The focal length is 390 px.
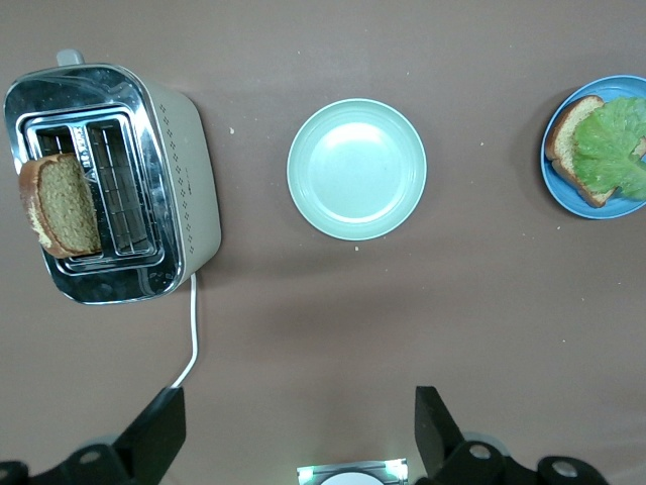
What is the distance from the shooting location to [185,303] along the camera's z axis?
62.5 cm

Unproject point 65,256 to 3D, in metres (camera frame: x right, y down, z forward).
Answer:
(-0.268, 0.010, 0.398)

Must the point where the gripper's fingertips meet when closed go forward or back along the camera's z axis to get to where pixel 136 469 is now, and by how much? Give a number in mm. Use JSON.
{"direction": "back", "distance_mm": 52}

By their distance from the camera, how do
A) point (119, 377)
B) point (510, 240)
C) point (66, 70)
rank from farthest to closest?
point (119, 377) → point (510, 240) → point (66, 70)

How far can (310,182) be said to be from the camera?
22.65 inches

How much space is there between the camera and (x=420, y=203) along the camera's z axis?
0.591 m

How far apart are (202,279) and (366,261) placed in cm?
26.0

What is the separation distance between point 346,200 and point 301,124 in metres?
0.128

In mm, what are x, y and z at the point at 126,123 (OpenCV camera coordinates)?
(-201, -123, 390)

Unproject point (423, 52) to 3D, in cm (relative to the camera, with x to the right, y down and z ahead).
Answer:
(13.6, -27.2, 54.4)

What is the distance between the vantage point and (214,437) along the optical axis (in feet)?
2.229

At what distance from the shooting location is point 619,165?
52.8cm

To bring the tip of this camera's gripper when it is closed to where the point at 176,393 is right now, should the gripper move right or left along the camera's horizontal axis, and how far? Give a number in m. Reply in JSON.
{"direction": "left", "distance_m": 0.045}

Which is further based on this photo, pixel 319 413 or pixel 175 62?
pixel 319 413

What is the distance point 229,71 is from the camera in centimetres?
54.9

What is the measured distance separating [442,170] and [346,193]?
0.481ft

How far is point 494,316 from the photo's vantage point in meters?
0.630

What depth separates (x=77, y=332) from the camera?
63.6cm

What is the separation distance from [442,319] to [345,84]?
1.283 ft

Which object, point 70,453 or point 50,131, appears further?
point 70,453

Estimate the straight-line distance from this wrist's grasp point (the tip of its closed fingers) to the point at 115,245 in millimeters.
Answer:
340

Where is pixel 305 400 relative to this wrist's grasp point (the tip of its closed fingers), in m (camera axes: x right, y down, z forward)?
(-0.026, 0.199, 0.499)

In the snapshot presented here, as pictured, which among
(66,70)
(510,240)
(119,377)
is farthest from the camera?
(119,377)

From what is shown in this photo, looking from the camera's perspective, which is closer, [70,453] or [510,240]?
[510,240]

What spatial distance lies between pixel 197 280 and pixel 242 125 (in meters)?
0.248

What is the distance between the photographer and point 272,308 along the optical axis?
0.627m

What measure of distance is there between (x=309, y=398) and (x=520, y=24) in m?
0.651
